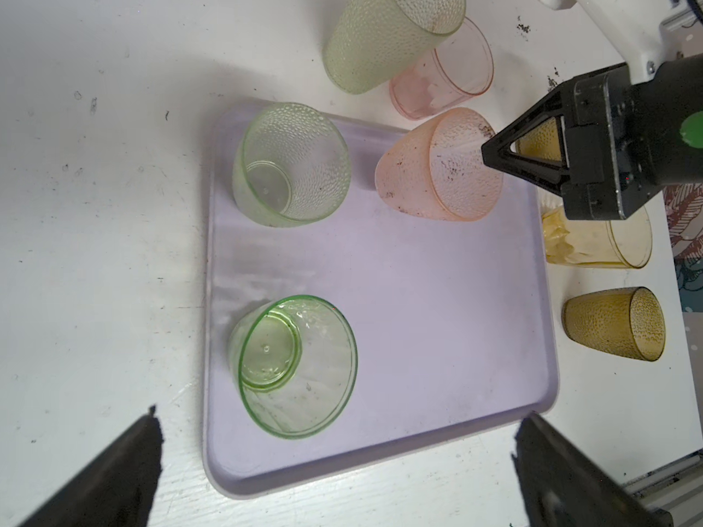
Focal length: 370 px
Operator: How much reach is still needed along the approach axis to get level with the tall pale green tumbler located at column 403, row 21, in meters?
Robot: 0.224 meters.
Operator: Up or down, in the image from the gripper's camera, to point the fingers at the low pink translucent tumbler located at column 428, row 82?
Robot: Up.
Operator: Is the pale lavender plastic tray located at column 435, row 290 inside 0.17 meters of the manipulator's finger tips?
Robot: No.
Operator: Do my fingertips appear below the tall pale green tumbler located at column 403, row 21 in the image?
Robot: Yes.
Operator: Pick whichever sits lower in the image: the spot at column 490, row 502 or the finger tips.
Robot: The spot at column 490, row 502.
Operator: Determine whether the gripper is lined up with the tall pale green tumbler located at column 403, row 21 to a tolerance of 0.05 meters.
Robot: No.
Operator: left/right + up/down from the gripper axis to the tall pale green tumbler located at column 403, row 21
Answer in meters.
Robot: Right 0.049 meters, then up 0.089 meters.
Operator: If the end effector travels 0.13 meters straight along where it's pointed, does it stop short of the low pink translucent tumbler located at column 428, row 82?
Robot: Yes.
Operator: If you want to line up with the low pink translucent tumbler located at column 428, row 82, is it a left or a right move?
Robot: Right.
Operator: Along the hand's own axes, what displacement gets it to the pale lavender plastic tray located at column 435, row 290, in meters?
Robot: Right 0.101 meters, then down 0.133 meters, then forward 0.236 meters.
